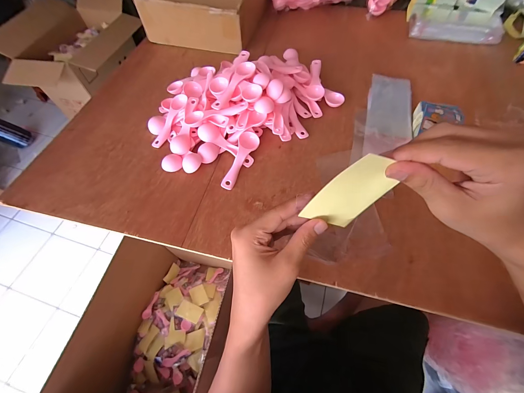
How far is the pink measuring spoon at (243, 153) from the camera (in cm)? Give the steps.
Edge pixels: (252, 131), (230, 190)
Physical span across the line of sight: about 10.7 cm
Apparent span = sqrt((252 - 230)^2 + (190 - 131)^2) = 63 px
Focal length: about 230 px
Distance = focal length * physical span / apparent span = 230 * 10.7 / 63 = 39.1 cm
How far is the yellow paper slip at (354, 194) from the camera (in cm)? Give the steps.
Edge pixels: (311, 218), (387, 157)
Physical span across the line of sight: about 9.0 cm
Apparent span = sqrt((387 - 311)^2 + (218 - 157)^2) = 97 px
Distance = focal length * physical span / apparent span = 230 * 9.0 / 97 = 21.3 cm
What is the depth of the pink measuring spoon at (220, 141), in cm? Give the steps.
Edge pixels: (198, 128), (253, 160)
Physical span across the line of sight: about 11.4 cm
Apparent span = sqrt((253 - 198)^2 + (160 - 128)^2) = 64 px
Distance = focal length * physical span / apparent span = 230 * 11.4 / 64 = 41.0 cm
